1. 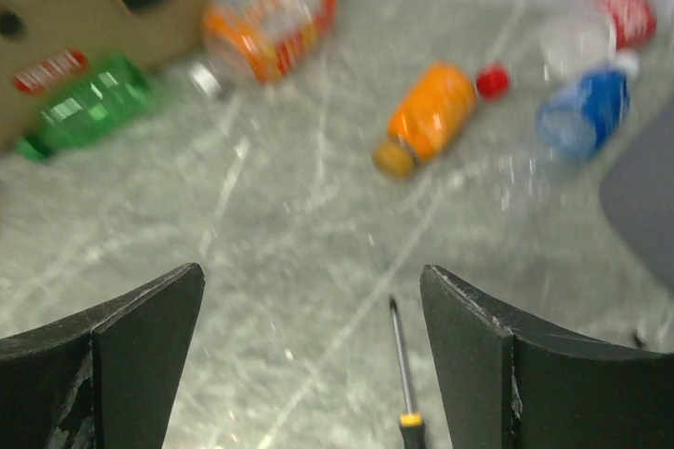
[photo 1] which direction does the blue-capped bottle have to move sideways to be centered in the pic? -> left
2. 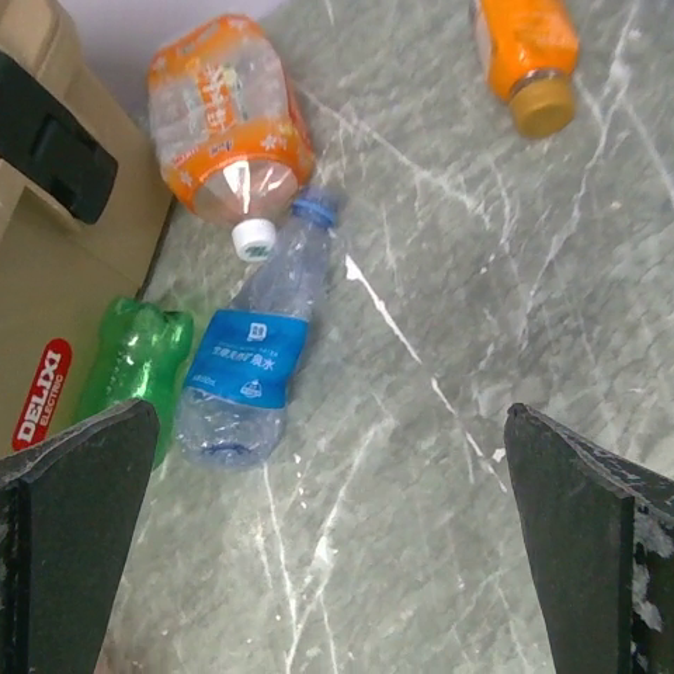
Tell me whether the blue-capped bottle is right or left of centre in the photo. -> left
